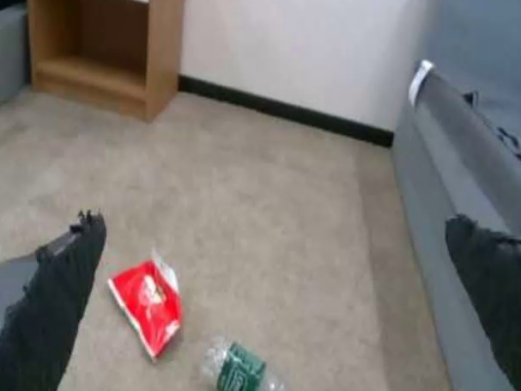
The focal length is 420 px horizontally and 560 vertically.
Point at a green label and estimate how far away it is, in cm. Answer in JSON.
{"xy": [241, 373], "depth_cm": 59.1}
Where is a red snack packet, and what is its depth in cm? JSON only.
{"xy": [147, 291], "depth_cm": 70.0}
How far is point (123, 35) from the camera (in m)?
1.47
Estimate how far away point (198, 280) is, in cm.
81.5
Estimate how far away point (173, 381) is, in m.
0.64
